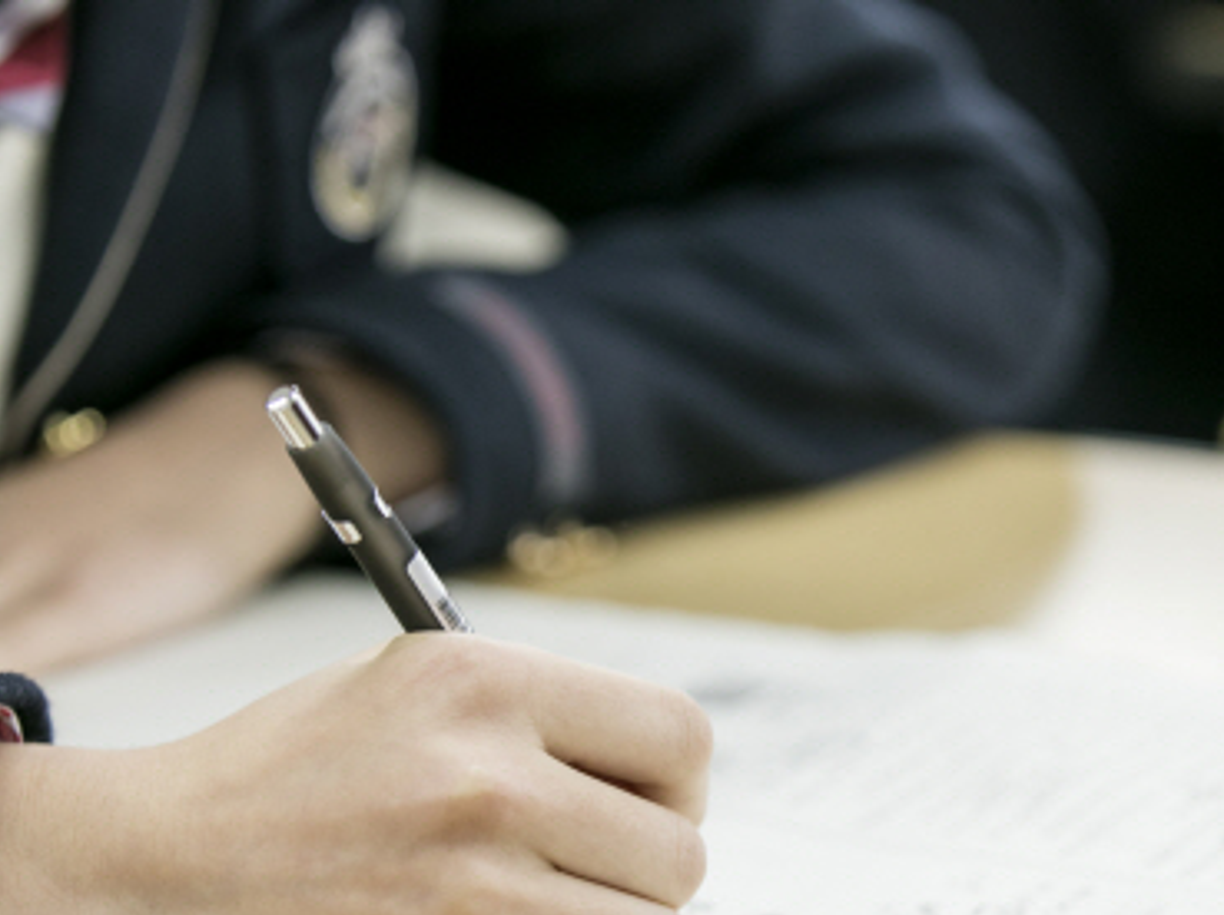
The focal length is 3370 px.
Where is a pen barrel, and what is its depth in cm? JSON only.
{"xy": [376, 535], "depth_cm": 59.3}
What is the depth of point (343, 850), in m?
0.579
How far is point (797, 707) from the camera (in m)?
0.776
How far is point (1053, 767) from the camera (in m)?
0.725
